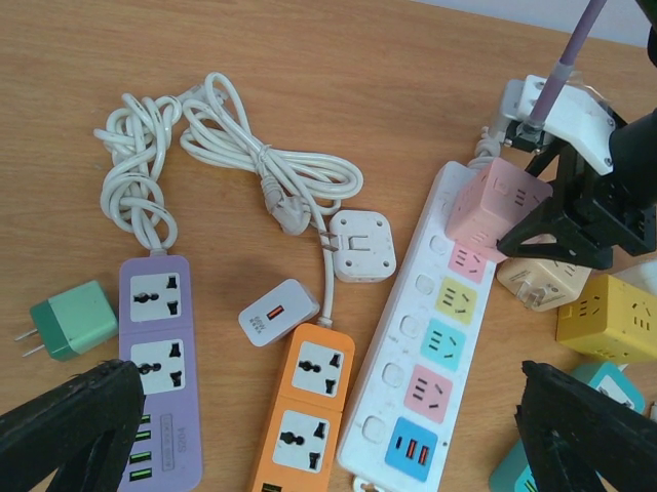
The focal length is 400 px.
Query: How far apart are the fingertips and the white square adapter @ column 288, row 304?
A. 7.4 inches
B. 46.2 inches
C. 13.6 inches
D. 25.0 inches
Result: A
Query: How far in front of the end effector tip, along its axis, is the green charger?
A. 5.8 inches
B. 8.9 inches
Result: A
Query: Does the green charger lie left or right of the jaws?
A. right
B. left
Result: B
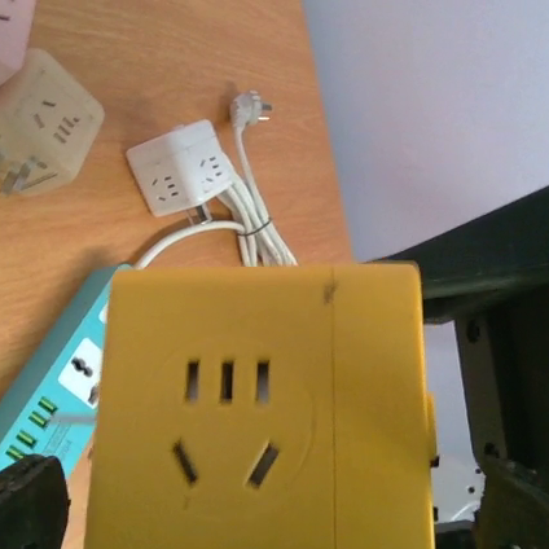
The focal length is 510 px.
Query: How far apart are the fingertips and the white square adapter @ column 183, row 168?
A. 7.2 inches
B. 12.5 inches
Result: B
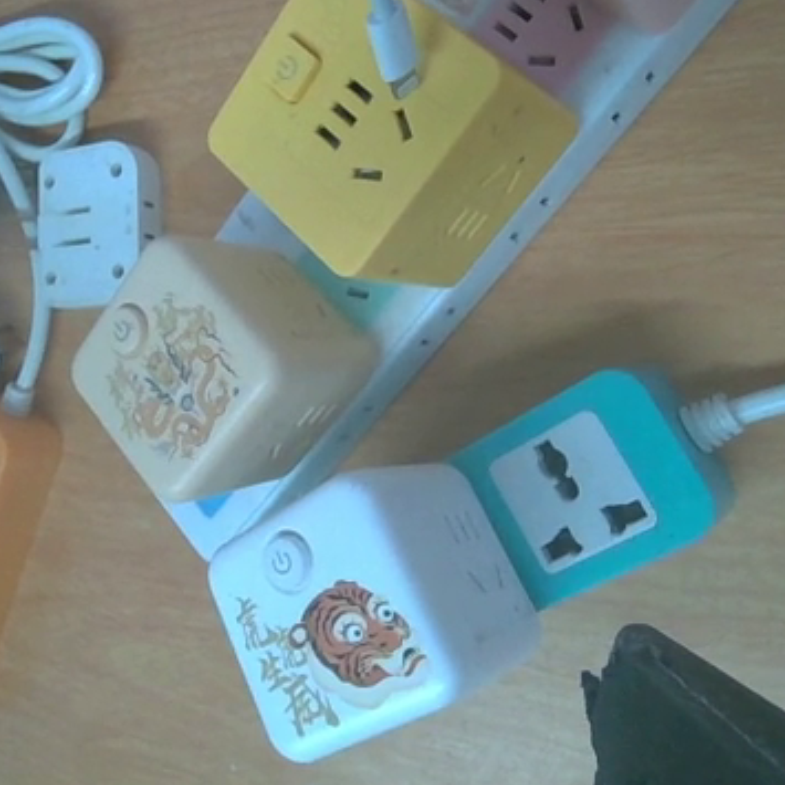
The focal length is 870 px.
Query: How far apart are the fingertips and the white plug @ column 98, row 217?
A. 10.9 inches
B. 41.9 inches
C. 21.3 inches
Result: A
